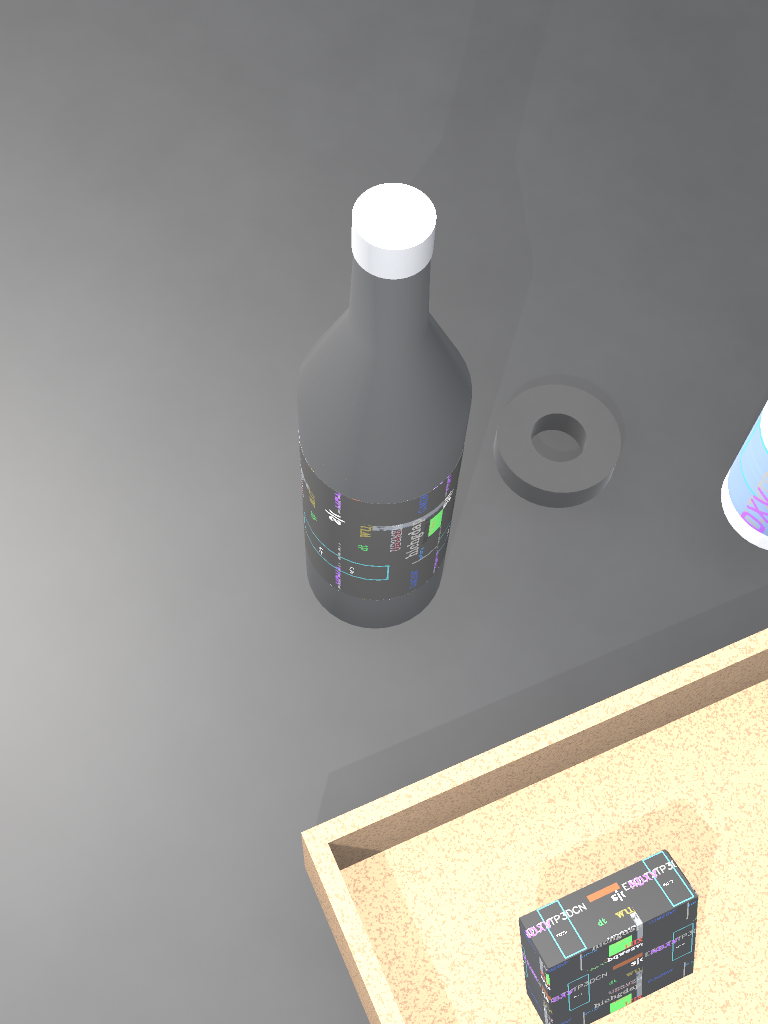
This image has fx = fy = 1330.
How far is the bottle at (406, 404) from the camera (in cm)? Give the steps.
Physical size: about 7.4 cm
Opposite edges: (298, 410), (471, 401)
Size in pixels = sqrt((471 - 298)^2 + (410 - 401)^2) = 173 px
Distance from the camera = focal length * physical size / size in pixels = 1330 * 7.4 / 173 = 56.9 cm
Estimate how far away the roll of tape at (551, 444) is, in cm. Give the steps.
Physical size: about 7.0 cm
Opposite edges: (497, 426), (614, 465)
Size in pixels = sqrt((614 - 497)^2 + (465 - 426)^2) = 123 px
Distance from the camera = focal length * physical size / size in pixels = 1330 * 7.0 / 123 = 75.7 cm
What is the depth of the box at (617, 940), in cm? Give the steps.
Physical size: about 8.9 cm
Opposite edges: (526, 983), (697, 903)
Size in pixels = sqrt((697 - 526)^2 + (983 - 903)^2) = 189 px
Distance from the camera = focal length * physical size / size in pixels = 1330 * 8.9 / 189 = 62.6 cm
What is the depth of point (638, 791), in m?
0.685
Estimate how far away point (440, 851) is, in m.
0.668
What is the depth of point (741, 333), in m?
0.818
